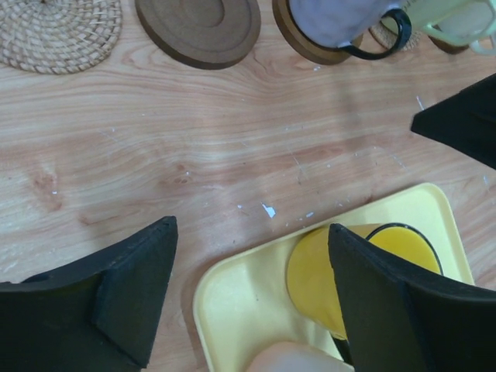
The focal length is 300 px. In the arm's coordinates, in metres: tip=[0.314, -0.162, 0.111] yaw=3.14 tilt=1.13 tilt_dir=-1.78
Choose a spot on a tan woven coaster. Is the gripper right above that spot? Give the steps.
Tan woven coaster: pixel (49, 36)
Going straight down, the gripper lands at: (202, 236)
Gap right in the picture ≈ -0.121 m
Gap up in the picture ≈ 0.133 m
Picture right, in the arm's axes = (cos(yaw), sin(yaw)) = (cos(3.14), sin(3.14)) = (-1.000, 0.002)
Picture up, in the arm's axes = (-sin(yaw), cos(yaw)) = (-0.002, -1.000)
Move = gap right * picture right + gap up * picture up = -0.121 * (-1.000, 0.002) + 0.133 * (-0.002, -1.000) = (0.121, -0.133) m
New position = tip + move = (0.314, -0.162) + (0.121, -0.133) = (0.435, -0.295) m
Distance to move = sqrt(0.121^2 + (-0.133)^2) = 0.180 m
Lined up (within 0.02 m)? 0.180 >= 0.02, so no
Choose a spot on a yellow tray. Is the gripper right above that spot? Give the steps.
Yellow tray: pixel (245, 313)
Going straight down, the gripper lands at: (202, 236)
Gap right in the picture ≈ 0.038 m
Gap up in the picture ≈ -0.060 m
Picture right, in the arm's axes = (cos(yaw), sin(yaw)) = (cos(3.14), sin(3.14)) = (-1.000, 0.002)
Picture up, in the arm's axes = (-sin(yaw), cos(yaw)) = (-0.002, -1.000)
Move = gap right * picture right + gap up * picture up = 0.038 * (-1.000, 0.002) + (-0.060) * (-0.002, -1.000) = (-0.038, 0.060) m
New position = tip + move = (0.314, -0.162) + (-0.038, 0.060) = (0.276, -0.102) m
Distance to move = sqrt((-0.038)^2 + 0.060^2) = 0.071 m
Lined up (within 0.02 m)? 0.071 >= 0.02, so no
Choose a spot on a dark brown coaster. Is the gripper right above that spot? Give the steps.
Dark brown coaster: pixel (205, 34)
Going straight down, the gripper lands at: (202, 236)
Gap right in the picture ≈ -0.011 m
Gap up in the picture ≈ 0.168 m
Picture right, in the arm's axes = (cos(yaw), sin(yaw)) = (cos(3.14), sin(3.14)) = (-1.000, 0.002)
Picture up, in the arm's axes = (-sin(yaw), cos(yaw)) = (-0.002, -1.000)
Move = gap right * picture right + gap up * picture up = -0.011 * (-1.000, 0.002) + 0.168 * (-0.002, -1.000) = (0.011, -0.168) m
New position = tip + move = (0.314, -0.162) + (0.011, -0.168) = (0.325, -0.330) m
Distance to move = sqrt(0.011^2 + (-0.168)^2) = 0.168 m
Lined up (within 0.02 m)? 0.168 >= 0.02, so no
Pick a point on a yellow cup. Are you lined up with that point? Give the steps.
Yellow cup: pixel (312, 291)
Going straight down, the gripper lands at: (202, 236)
Gap right in the picture ≈ 0.075 m
Gap up in the picture ≈ -0.039 m
Picture right, in the arm's axes = (cos(yaw), sin(yaw)) = (cos(3.14), sin(3.14)) = (-1.000, 0.002)
Picture up, in the arm's axes = (-sin(yaw), cos(yaw)) = (-0.002, -1.000)
Move = gap right * picture right + gap up * picture up = 0.075 * (-1.000, 0.002) + (-0.039) * (-0.002, -1.000) = (-0.075, 0.039) m
New position = tip + move = (0.314, -0.162) + (-0.075, 0.039) = (0.239, -0.123) m
Distance to move = sqrt((-0.075)^2 + 0.039^2) = 0.085 m
Lined up (within 0.02 m)? 0.085 >= 0.02, so no
